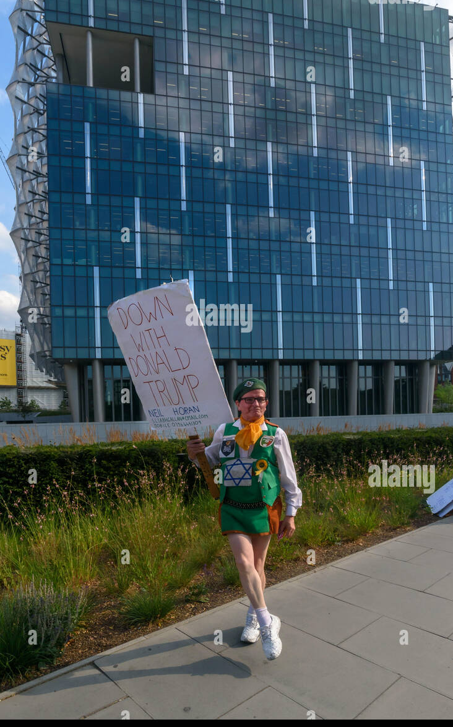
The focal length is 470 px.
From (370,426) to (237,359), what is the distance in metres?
30.2

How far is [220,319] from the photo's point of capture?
43.0 m

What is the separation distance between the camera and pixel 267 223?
147ft

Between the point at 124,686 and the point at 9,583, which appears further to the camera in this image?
the point at 9,583

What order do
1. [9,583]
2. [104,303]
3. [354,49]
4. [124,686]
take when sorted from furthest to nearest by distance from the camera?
[354,49], [104,303], [9,583], [124,686]

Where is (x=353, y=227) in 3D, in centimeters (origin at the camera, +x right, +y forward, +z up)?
(1285, 4699, 1376)

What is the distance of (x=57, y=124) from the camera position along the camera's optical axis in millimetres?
39093

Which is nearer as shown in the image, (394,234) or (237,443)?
(237,443)

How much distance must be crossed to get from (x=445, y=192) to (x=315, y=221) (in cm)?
1570

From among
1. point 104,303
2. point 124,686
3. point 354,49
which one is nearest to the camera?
point 124,686

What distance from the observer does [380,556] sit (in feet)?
18.0

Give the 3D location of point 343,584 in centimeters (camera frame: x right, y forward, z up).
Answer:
(113, 465, -215)

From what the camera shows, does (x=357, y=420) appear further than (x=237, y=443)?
Yes

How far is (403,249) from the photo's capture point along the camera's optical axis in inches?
1901

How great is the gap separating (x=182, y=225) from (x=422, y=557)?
40.6 metres

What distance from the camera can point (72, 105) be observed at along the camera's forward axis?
3950cm

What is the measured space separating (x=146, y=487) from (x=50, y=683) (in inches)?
139

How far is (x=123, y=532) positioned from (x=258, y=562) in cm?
214

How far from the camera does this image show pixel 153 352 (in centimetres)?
416

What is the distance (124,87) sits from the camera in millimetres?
47640

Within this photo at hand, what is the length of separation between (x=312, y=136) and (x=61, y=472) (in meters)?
47.2

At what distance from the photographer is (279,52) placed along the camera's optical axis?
44807 mm

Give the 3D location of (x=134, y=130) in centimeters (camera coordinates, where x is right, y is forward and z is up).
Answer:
(-831, 4130, 2107)
